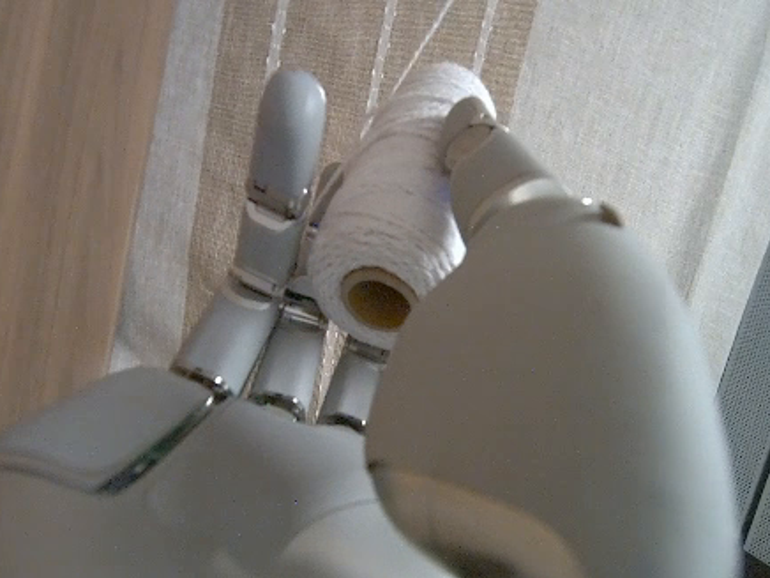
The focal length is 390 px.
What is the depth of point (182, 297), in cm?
40.7
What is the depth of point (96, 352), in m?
0.378
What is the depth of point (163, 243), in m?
0.397
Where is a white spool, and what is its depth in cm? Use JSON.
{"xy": [389, 248], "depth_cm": 10.1}
